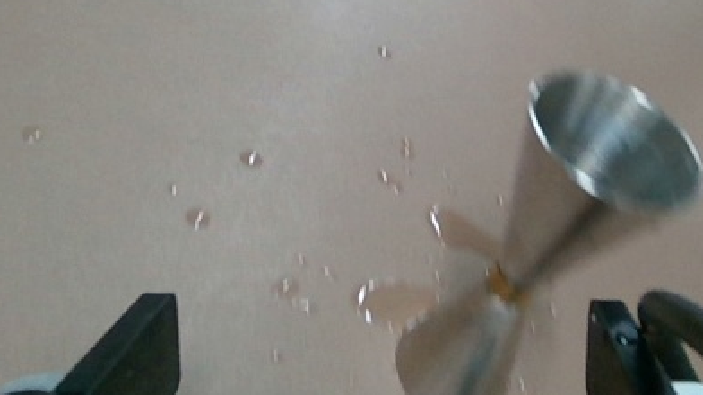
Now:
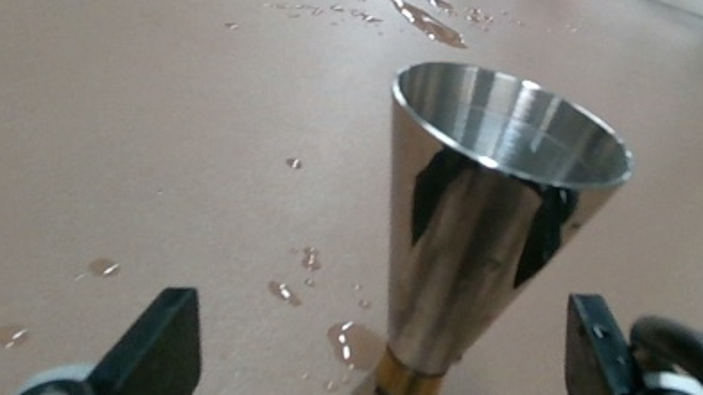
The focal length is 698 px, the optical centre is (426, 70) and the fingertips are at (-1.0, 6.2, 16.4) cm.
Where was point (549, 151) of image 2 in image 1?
[641, 154]
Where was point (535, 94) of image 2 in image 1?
[638, 107]
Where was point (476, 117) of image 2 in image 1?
[584, 114]
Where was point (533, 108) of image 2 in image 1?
[635, 119]
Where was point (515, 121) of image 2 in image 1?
[619, 125]
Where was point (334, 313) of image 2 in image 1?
[429, 196]
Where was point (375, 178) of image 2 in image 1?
[454, 66]
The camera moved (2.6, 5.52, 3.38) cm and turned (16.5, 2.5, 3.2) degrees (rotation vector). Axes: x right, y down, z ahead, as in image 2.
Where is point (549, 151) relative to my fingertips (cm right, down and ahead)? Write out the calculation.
In image 1: (641, 154)
Lens distortion: small
Without the rotation = (641, 154) rotated by (-16.5, -2.5, -3.2) degrees = (634, 356)
Parallax in y = 356 - 151 = 205 px
Pixels from centre = 356 - 70 = 286 px
Depth = (focal length * move down - pixels from centre * move ahead) / parallax = (698 * 5.52 - 286 * 3.38) / 205 = (3852.96 - 966.68) / 205 = 2886.28 / 205 = 14.1 cm
Right of the camera = (x - centre x) * depth / focal length = (549 - 426) * 14.1 / 698 = 2.5 cm
Down from the camera = (y - centre y) * depth / focal length = (151 - 70) * 14.1 / 698 = 1.6 cm
Offset = (right, down, depth) - fingertips = (2.5, 1.6, 14.1) - (-1.0, 6.2, 16.4) = (3.5, -4.6, -2.3) cm
Is that point where the fingertips would close? no
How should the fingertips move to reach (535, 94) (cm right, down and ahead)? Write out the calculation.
In image 1: (638, 107)
Lens distortion: small
Without the rotation = (638, 107) rotated by (-16.5, -2.5, -3.2) degrees = (624, 304)
Parallax in y = 304 - 94 = 210 px
Pixels from centre = 304 - 70 = 234 px
Depth = (focal length * move down - pixels from centre * move ahead) / parallax = (698 * 5.52 - 234 * 3.38) / 210 = (3852.96 - 790.92) / 210 = 3062.04 / 210 = 14.6 cm
Right of the camera = (x - centre x) * depth / focal length = (535 - 426) * 14.6 / 698 = 2.3 cm
Down from the camera = (y - centre y) * depth / focal length = (94 - 70) * 14.6 / 698 = 0.5 cm
Offset = (right, down, depth) - fingertips = (2.3, 0.5, 14.6) - (-1.0, 6.2, 16.4) = (3.3, -5.7, -1.8) cm
Is that point where the fingertips would close? no
